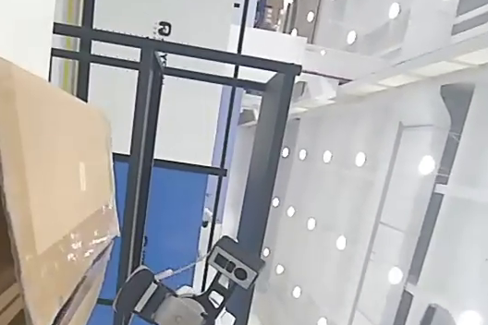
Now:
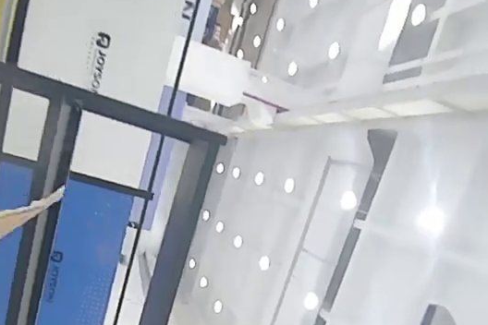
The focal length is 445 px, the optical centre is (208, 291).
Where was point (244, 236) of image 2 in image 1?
[317, 218]
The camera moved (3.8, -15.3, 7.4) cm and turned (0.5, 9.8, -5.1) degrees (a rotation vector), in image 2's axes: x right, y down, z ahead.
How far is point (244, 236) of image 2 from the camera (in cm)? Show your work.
Match in image 1: (317, 218)
Lens distortion: small
Without the rotation = (317, 218) rotated by (-0.5, -9.8, 5.1) degrees = (244, 230)
Disparity in y = 230 − 236 = -6 px, too small to triangulate
Estimated depth ≈ 823.8 cm
